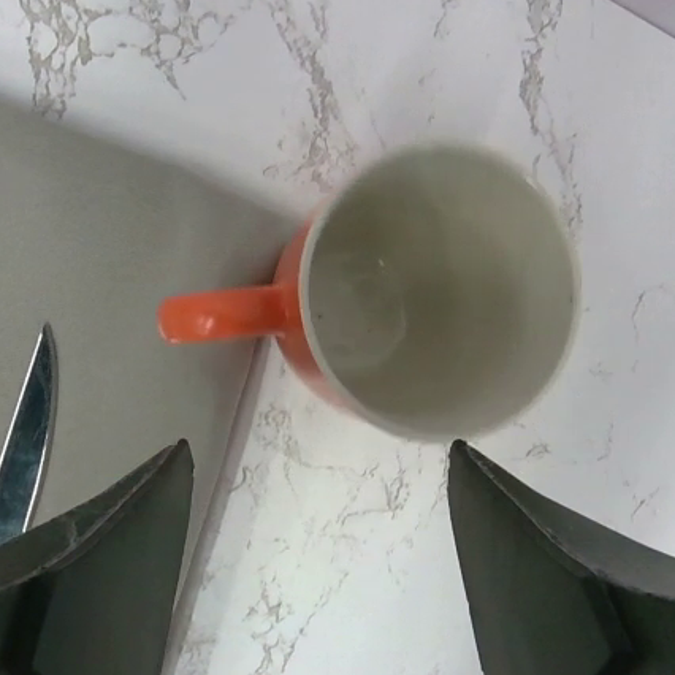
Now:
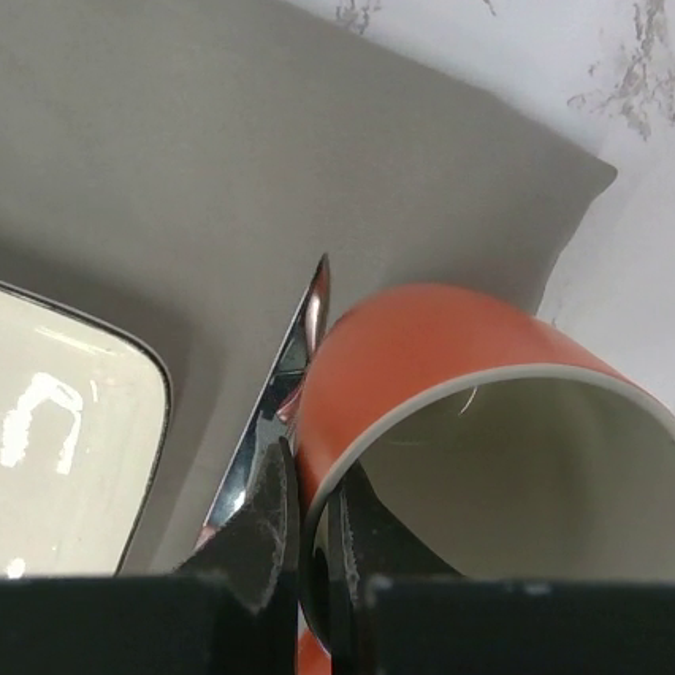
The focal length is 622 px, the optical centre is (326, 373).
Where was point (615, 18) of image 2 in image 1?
[292, 99]
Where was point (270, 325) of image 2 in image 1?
[0, 397]
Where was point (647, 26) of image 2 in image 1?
[321, 106]
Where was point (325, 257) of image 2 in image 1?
[47, 326]
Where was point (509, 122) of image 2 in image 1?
[208, 192]
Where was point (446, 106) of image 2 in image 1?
[146, 181]
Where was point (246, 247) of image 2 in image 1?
out of view
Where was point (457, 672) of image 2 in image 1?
on the gripper
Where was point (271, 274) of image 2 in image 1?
out of view
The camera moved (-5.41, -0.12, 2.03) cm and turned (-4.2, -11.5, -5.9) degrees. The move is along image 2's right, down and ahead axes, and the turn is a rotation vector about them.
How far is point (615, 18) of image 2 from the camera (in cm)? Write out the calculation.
Same point in image 1: (292, 99)
Lens distortion: small
Corrected for the turn = (292, 99) rotated by (4.2, 11.5, 5.9) degrees = (451, 43)
Disparity in x = 451 − 615 = -164 px
Pixels from centre = 451 − 326 = 125 px
Depth = (focal length × move right − pixels from centre × move ahead) / disparity = (622 × (-5.41) − 125 × 2.03) / (-164) = (-3365.02 − 253.75) / (-164) = -3618.77 / (-164) = 22.1 cm
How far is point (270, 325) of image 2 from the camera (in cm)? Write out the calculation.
Same point in image 1: (0, 397)
Lens distortion: small
Corrected for the turn = (0, 397) rotated by (4.2, 11.5, 5.9) degrees = (147, 326)
Disparity in x = 147 − 270 = -123 px
Pixels from centre = 147 − 326 = -179 px
Depth = (focal length × move right − pixels from centre × move ahead) / disparity = (622 × (-5.41) − (-179) × 2.03) / (-123) = (-3365.02 − (-363.37)) / (-123) = -3001.65 / (-123) = 24.4 cm
